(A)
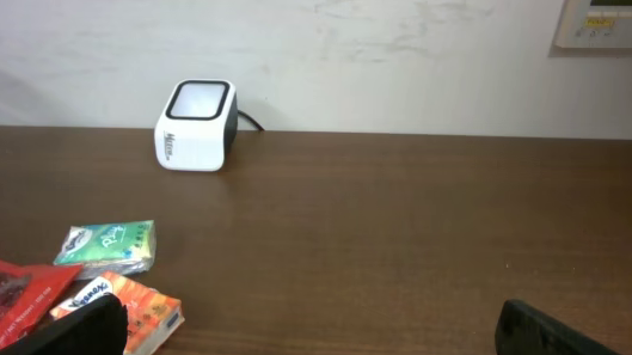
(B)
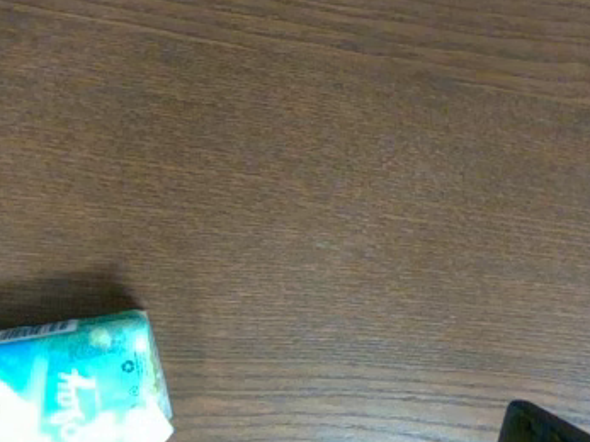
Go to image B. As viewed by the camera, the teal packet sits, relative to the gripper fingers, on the left.
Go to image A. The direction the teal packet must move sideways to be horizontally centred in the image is right.
